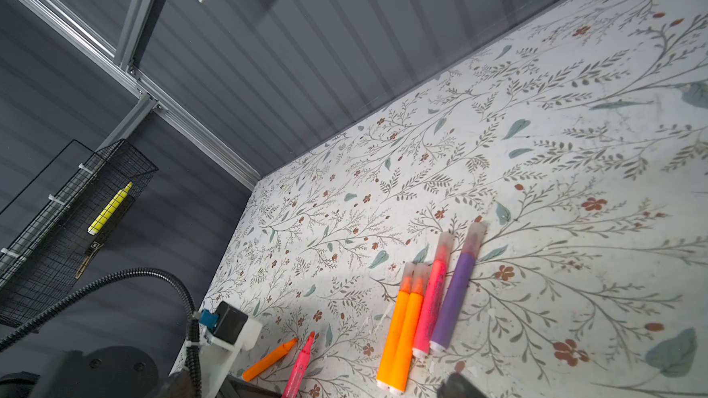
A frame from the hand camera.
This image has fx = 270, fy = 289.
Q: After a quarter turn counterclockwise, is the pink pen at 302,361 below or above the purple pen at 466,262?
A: below
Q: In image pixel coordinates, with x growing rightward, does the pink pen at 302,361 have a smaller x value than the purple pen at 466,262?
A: yes
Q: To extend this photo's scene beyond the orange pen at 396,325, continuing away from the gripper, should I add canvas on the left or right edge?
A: right
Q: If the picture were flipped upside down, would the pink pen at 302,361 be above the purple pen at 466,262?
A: yes
